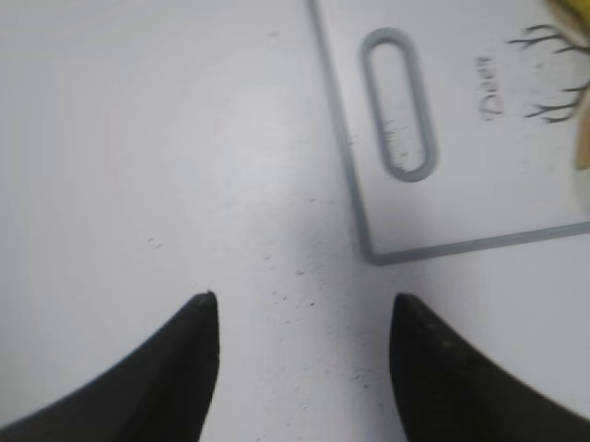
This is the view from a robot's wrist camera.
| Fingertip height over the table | 22.0 cm |
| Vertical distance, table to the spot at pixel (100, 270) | 0.0 cm |
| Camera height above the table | 33.7 cm |
